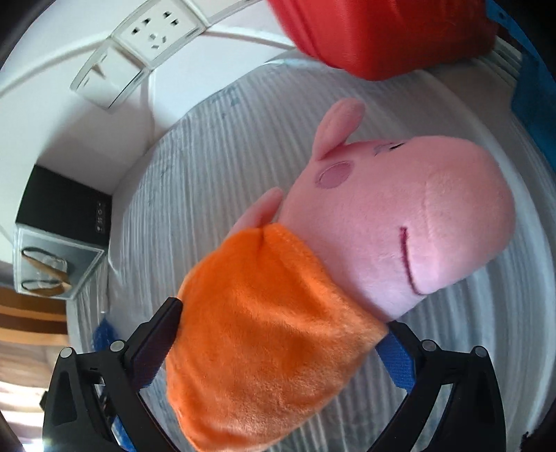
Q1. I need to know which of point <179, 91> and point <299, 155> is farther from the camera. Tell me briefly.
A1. The farther one is point <179, 91>.

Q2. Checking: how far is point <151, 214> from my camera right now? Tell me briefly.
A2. It's 233 millimeters away.

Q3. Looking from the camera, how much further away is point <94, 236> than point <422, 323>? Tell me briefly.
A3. Around 134 millimeters deeper.

